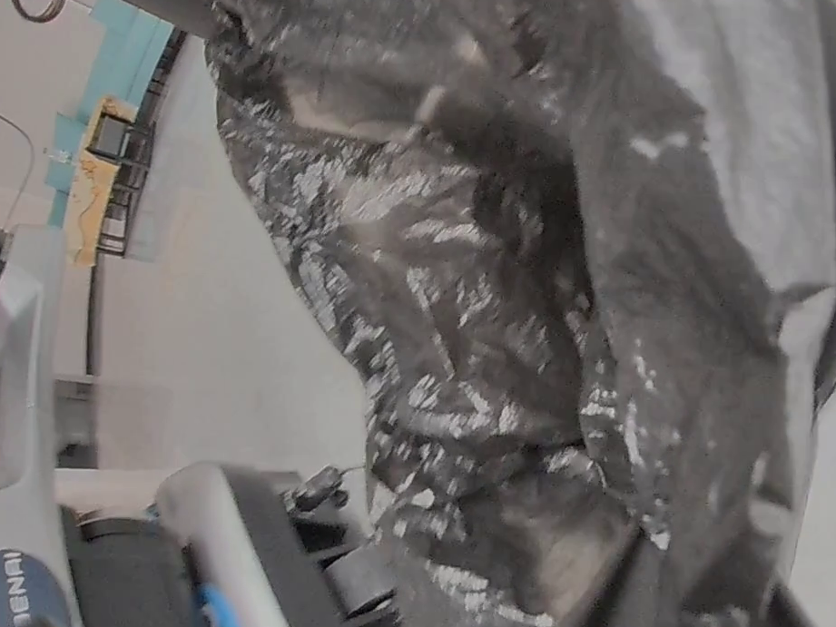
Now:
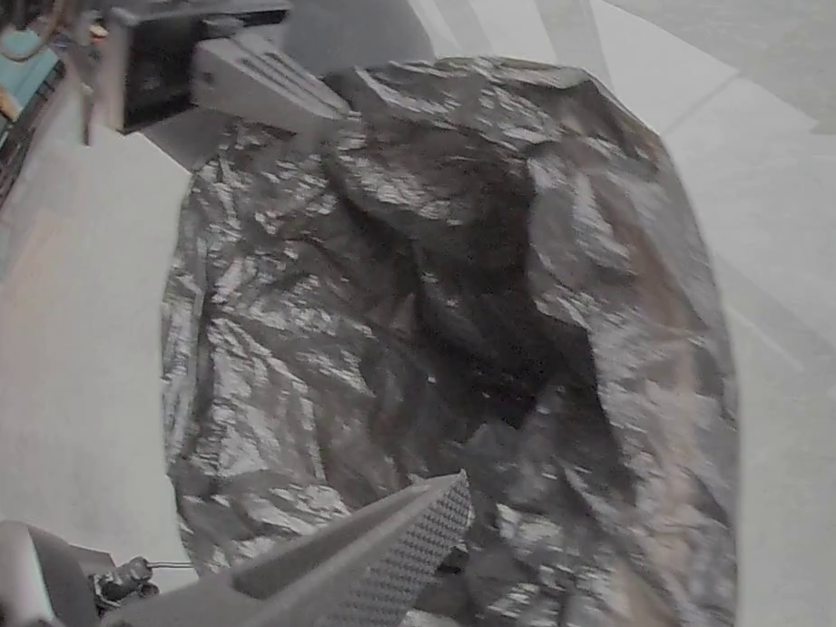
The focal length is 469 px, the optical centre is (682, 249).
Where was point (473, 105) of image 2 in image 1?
moved
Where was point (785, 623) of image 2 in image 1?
out of view
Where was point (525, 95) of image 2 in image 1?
moved
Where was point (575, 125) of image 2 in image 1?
moved
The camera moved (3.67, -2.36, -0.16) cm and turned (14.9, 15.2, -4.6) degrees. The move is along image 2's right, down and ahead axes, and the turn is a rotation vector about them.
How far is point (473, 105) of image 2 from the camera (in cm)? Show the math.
In image 1: it moved, so can't triangulate
Depth ≈ 15.9 cm
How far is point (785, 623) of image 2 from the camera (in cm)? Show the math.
In image 1: out of view, so can't triangulate
Depth ≈ 27.8 cm
